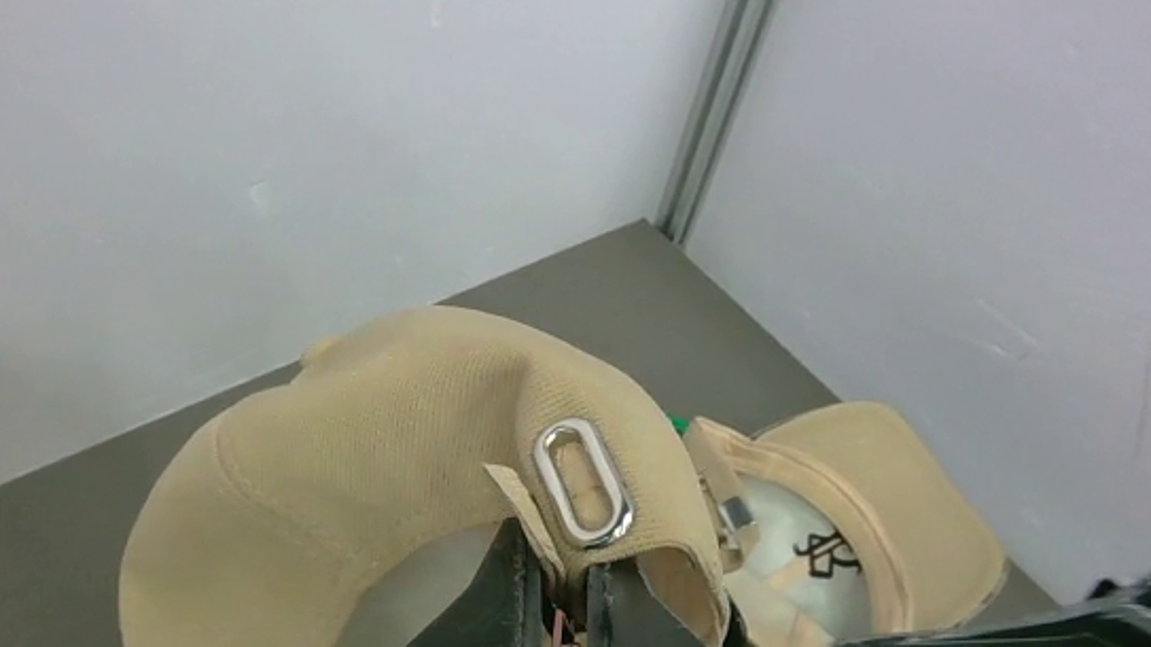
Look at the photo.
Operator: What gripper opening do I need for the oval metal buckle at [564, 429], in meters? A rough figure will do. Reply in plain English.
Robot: Measured across, the oval metal buckle at [564, 429] comes to 0.01 meters.
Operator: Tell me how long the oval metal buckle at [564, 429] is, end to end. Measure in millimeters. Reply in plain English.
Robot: At full length, the oval metal buckle at [564, 429] measures close to 20 millimeters.
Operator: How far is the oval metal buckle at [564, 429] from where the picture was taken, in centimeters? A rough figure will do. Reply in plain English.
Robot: The oval metal buckle at [564, 429] has a depth from the camera of 12 centimeters.
